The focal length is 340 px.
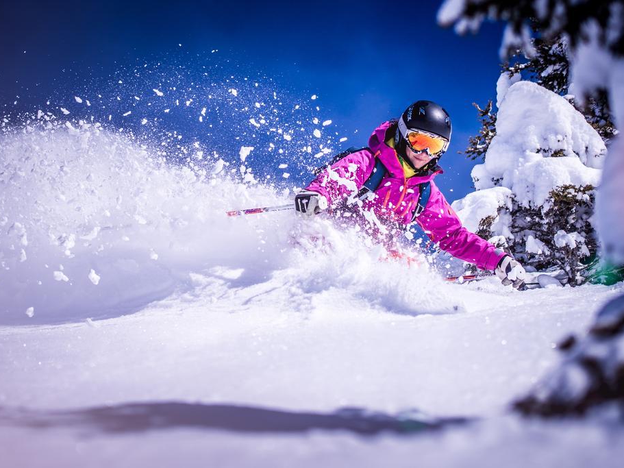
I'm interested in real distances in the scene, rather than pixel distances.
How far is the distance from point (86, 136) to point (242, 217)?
4.67 metres

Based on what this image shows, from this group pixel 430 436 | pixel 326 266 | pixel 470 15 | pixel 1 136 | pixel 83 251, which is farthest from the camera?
pixel 1 136

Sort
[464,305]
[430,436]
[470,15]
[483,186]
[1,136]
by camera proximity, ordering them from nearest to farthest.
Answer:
[430,436] → [470,15] → [464,305] → [1,136] → [483,186]

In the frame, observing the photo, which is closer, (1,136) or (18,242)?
(18,242)

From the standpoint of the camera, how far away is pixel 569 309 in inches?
90.0

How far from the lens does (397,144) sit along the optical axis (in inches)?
215

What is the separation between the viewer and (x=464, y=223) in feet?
25.9

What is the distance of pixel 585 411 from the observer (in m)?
0.75

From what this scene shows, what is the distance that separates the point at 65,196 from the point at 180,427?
640 centimetres

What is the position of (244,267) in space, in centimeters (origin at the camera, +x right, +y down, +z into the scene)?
(-96, 48, 486)

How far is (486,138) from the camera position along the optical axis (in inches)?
393

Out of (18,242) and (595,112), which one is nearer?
(18,242)

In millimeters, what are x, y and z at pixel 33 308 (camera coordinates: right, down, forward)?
(-3362, 891, 4120)

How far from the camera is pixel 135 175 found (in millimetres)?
6803

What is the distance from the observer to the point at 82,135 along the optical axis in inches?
299

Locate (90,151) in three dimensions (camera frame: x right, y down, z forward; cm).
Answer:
(-464, -174, 717)

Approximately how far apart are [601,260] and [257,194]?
6.74 metres

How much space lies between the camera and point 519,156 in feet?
27.8

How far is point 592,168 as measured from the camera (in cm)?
785

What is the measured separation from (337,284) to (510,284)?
9.11ft

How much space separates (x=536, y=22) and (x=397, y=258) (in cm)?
599

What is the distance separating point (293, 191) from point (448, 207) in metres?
2.95

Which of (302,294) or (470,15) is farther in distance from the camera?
(302,294)
